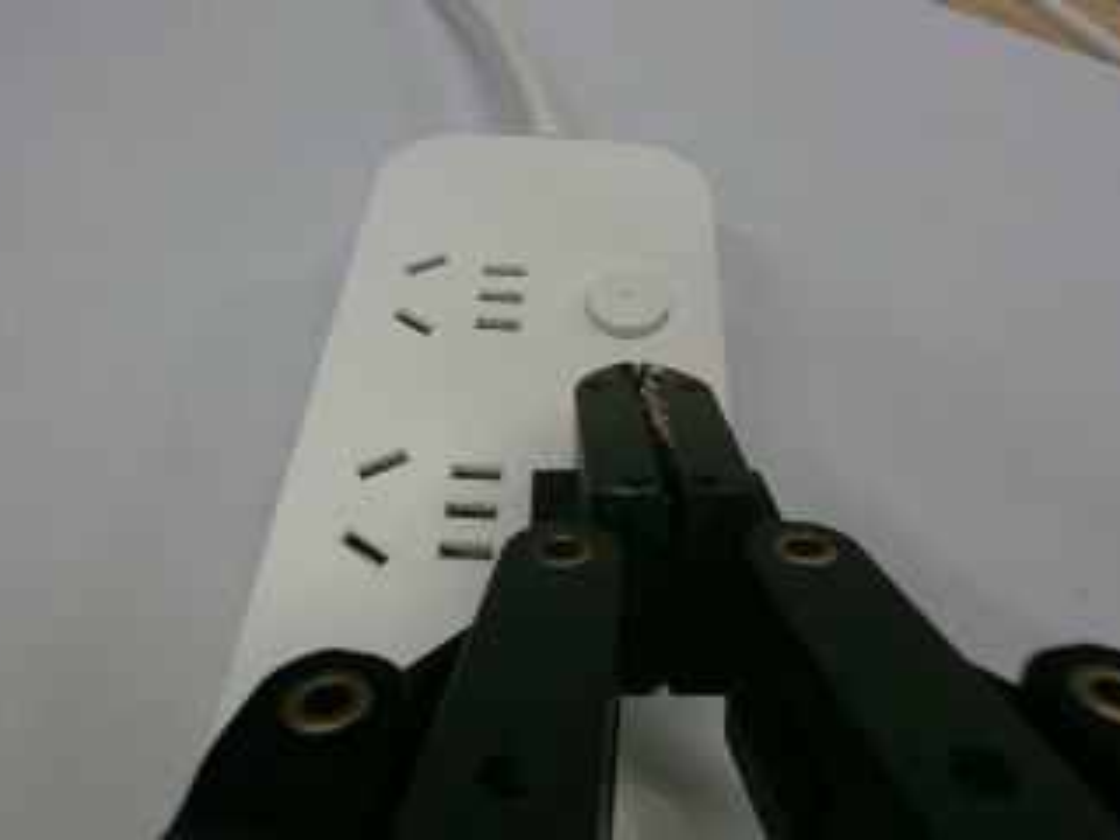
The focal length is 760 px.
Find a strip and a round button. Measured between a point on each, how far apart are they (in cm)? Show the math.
Strip: pixel (512, 369), depth ~ 12.4 cm
Round button: pixel (628, 302), depth ~ 13.1 cm
Offset in the image plane ~ 2.3 cm
Depth offset = 13.1 - 12.4 = 0.7 cm
Total distance = sqrt(offset in the image plane**2 + depth offset**2) = sqrt(2.3**2 + 0.7**2) = 2.4 cm
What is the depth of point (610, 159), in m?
0.159
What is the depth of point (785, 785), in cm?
6.7
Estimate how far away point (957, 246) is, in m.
0.196
